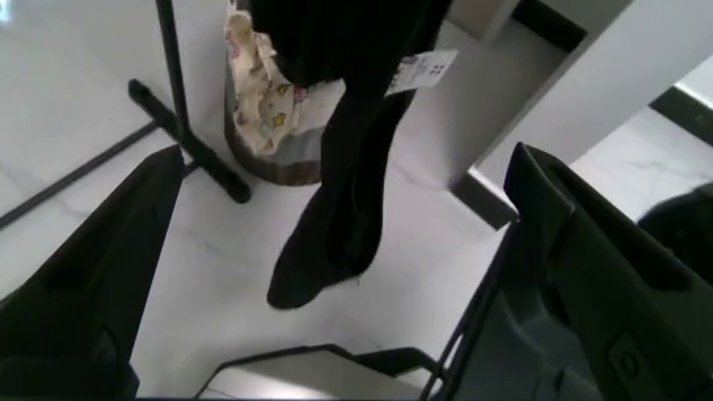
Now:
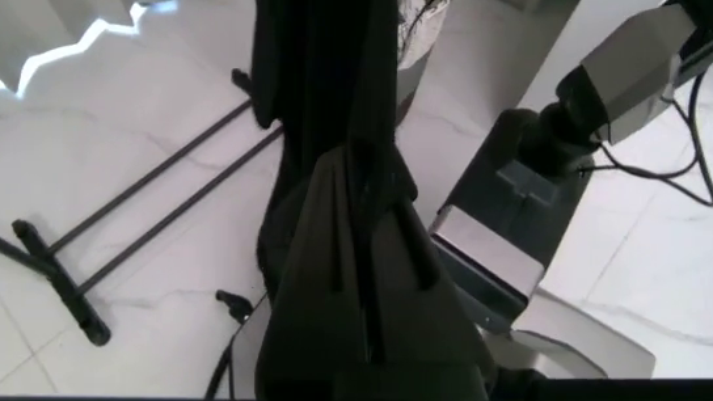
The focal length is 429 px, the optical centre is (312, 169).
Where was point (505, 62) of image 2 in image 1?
[462, 99]
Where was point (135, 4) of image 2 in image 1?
out of view
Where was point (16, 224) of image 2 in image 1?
out of view
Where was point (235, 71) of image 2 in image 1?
[133, 83]
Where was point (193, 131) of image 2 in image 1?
[67, 162]
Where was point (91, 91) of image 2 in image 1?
out of view
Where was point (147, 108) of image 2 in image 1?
[3, 124]
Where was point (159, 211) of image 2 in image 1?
[1, 282]
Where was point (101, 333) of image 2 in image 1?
out of view
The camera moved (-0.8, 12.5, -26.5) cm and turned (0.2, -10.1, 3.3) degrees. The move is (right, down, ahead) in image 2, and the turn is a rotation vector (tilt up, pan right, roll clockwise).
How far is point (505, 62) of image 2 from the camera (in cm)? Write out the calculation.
Match in image 1: (462, 99)
Lens distortion: small
Corrected for the turn = (462, 99) rotated by (-0.2, 10.1, -3.3) degrees = (548, 83)
Parallax in x = 548 - 505 = 43 px
Pixels from centre = 548 - 312 = 236 px
Depth = (focal length · move right - pixels from centre · move ahead) / parallax = (429 · (-0.8) - 236 · (-26.5)) / 43 = (-343.2 - (-6254)) / 43 = 5910.8 / 43 = 137.5 cm
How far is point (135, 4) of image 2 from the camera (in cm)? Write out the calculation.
Match in image 1: out of view, so can't triangulate
Depth by eye ≈ 147.8 cm
